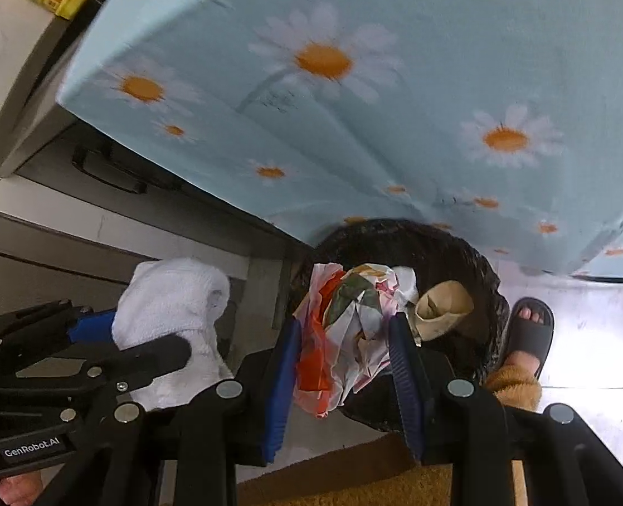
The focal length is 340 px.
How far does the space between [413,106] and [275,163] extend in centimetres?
13.3

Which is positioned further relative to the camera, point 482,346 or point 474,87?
point 482,346

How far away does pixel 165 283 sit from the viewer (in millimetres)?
164

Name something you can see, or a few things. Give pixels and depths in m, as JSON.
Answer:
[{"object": "crumpled colourful wrapper", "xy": [346, 324], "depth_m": 0.118}, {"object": "black bin", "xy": [452, 262], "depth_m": 0.381}, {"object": "dark slipper", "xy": [530, 335], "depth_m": 0.653}]

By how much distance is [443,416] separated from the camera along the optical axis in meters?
0.071

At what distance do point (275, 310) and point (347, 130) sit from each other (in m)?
0.929

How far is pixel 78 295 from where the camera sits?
0.642 metres

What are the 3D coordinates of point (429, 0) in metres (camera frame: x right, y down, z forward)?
(0.035, -0.078, 0.079)

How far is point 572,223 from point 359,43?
23.2 centimetres

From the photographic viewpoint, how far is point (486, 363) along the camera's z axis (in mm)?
305

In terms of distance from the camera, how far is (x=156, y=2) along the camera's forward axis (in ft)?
0.372

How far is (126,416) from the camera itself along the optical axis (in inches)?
2.67

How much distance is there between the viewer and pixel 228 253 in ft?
3.472

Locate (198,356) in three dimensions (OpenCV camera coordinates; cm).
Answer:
(-5.4, 4.9, 15.3)

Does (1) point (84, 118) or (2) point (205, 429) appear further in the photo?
(1) point (84, 118)

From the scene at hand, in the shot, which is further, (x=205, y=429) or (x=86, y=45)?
(x=86, y=45)

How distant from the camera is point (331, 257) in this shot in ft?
1.402

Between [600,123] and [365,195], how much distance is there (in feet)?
0.697
